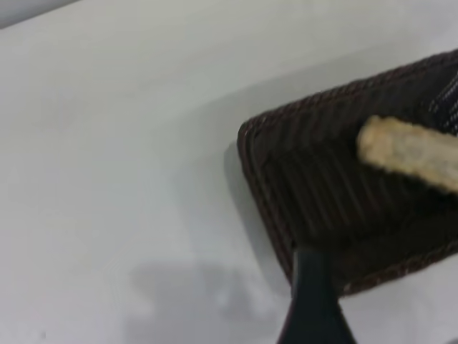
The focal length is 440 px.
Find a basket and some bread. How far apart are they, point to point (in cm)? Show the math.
Basket: pixel (286, 179), depth ≈ 52.6 cm
Bread: pixel (411, 150), depth ≈ 50.2 cm
Gap across the image ≈ 14.3 cm
Depth gap = 52.6 − 50.2 = 2.4 cm
Straight-line distance = √(gap across the image² + depth gap²) = √(14.3² + 2.4²) = 14.5 cm
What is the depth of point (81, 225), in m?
0.51
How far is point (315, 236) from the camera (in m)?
0.51
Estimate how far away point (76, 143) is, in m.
0.53
